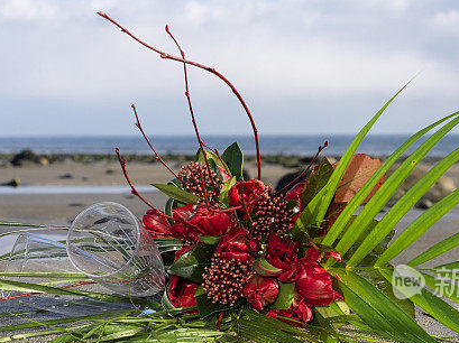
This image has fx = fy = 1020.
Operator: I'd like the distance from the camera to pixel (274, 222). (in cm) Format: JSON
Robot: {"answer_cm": 89.3}
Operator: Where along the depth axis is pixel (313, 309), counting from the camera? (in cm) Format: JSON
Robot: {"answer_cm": 91.1}
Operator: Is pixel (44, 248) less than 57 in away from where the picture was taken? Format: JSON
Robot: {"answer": true}
